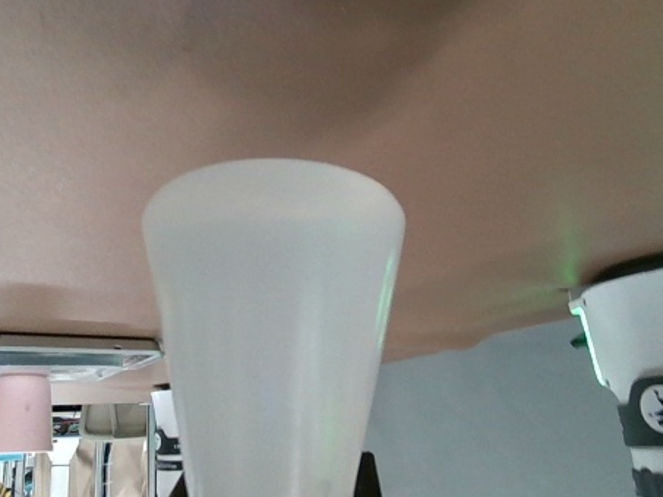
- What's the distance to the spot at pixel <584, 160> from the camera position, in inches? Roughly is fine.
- 11 in
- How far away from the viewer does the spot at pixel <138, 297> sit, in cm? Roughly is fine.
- 49 cm
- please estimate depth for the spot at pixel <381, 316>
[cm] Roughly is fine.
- 14 cm
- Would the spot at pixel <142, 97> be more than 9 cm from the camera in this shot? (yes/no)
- yes
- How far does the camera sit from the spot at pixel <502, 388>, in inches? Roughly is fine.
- 59 in
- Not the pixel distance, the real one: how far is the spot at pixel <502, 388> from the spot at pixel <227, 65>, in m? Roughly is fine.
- 1.47 m
